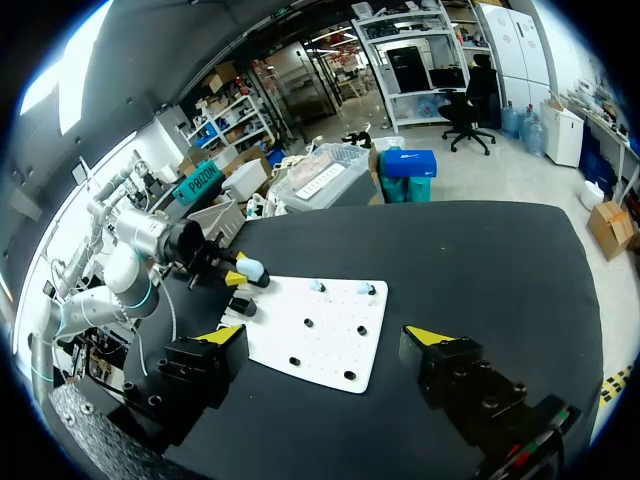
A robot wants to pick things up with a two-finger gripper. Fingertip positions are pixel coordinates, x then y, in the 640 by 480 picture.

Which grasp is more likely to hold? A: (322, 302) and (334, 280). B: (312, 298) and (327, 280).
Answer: B

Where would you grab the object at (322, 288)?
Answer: [[312, 298], [324, 279]]

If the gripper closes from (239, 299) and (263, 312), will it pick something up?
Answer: Yes

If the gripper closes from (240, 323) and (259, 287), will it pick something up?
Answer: No

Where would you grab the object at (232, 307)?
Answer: [[245, 326], [256, 295]]

